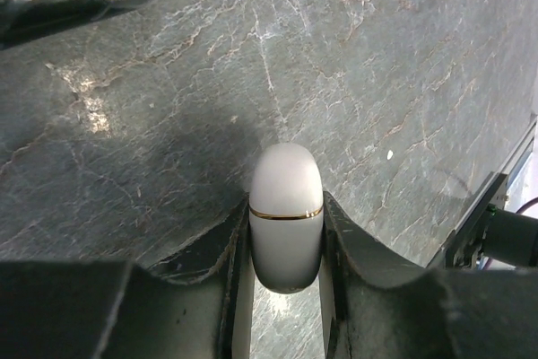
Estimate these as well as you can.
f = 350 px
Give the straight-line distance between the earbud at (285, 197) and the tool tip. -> 4.9 centimetres
